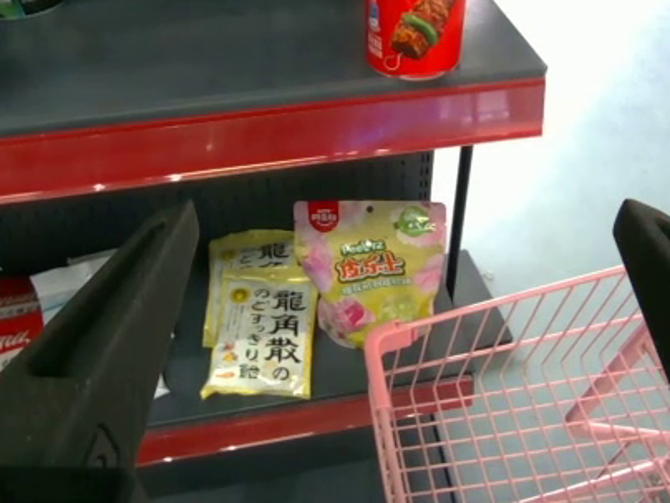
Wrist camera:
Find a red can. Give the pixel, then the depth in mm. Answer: <412, 5>, 322 mm
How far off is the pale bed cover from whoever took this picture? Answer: I can't tell, because I don't see any pale bed cover.
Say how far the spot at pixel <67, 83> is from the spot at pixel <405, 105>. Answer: 234 mm
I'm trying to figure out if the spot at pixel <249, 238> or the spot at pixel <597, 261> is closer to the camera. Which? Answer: the spot at pixel <249, 238>
